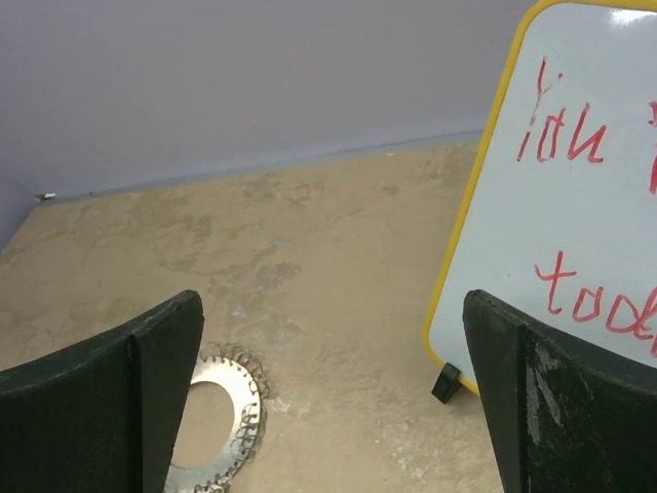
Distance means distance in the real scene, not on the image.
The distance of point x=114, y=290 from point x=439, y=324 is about 18 inches.
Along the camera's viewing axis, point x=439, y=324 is 14 inches out.
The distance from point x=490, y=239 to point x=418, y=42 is 12 inches.
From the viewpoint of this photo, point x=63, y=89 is 27 inches away.
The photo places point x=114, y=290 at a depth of 24 inches.
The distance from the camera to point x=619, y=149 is 9 inches.
